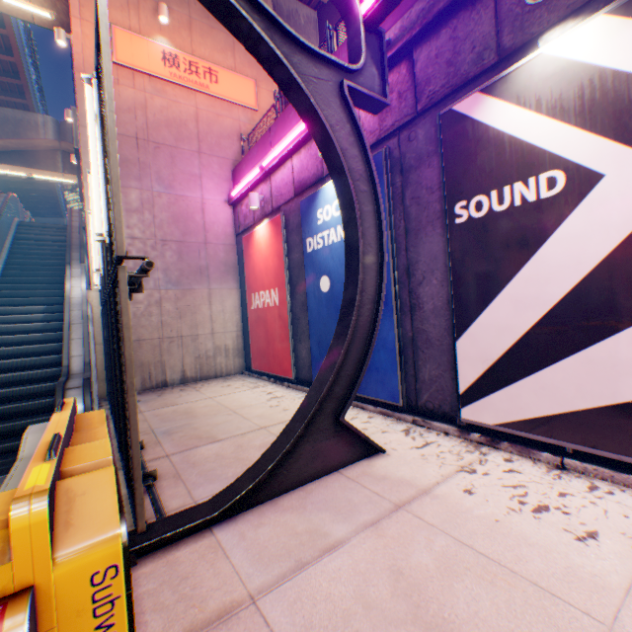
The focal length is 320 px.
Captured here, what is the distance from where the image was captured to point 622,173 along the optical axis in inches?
117

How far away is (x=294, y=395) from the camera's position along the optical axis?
297 inches

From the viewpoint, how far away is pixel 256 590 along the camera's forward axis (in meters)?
2.21

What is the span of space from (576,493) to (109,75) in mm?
5711

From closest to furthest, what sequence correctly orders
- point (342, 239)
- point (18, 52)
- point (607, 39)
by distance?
point (607, 39) → point (342, 239) → point (18, 52)

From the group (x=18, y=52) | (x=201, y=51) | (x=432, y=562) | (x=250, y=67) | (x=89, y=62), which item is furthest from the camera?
(x=18, y=52)

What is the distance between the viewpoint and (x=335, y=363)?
3.81 m

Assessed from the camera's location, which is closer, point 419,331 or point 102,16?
point 102,16

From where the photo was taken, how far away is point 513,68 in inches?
144

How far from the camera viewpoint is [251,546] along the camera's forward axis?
8.66 ft

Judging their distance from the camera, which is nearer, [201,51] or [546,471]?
[546,471]

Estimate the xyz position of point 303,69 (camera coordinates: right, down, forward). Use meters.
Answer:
(-0.15, -2.93, 3.75)

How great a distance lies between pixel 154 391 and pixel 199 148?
7.92 meters

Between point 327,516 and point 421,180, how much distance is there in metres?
4.69

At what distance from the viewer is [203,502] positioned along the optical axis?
3105 mm

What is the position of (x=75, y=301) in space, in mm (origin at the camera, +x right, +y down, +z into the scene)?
(-5460, -325, 7176)

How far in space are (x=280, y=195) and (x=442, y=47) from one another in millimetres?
4785

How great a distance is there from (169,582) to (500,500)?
2.93 meters

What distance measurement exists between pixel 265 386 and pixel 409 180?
6262 mm

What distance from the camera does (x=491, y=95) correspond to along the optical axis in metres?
3.86

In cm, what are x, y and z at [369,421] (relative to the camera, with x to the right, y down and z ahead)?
(92, 181, 543)

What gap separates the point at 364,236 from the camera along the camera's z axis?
13.9 feet

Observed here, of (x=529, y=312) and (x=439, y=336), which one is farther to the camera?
(x=439, y=336)
